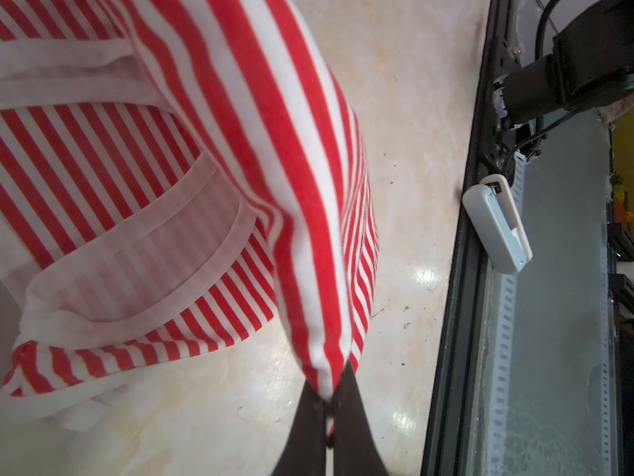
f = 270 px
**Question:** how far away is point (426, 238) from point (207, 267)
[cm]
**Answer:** 21.1 cm

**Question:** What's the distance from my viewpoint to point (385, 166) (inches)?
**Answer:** 9.9 in

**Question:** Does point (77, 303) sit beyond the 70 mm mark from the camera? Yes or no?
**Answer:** yes

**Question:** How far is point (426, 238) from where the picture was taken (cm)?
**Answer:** 27.2 cm

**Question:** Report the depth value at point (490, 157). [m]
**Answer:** 0.328 m

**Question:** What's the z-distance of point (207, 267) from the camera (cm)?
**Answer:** 16.0 cm

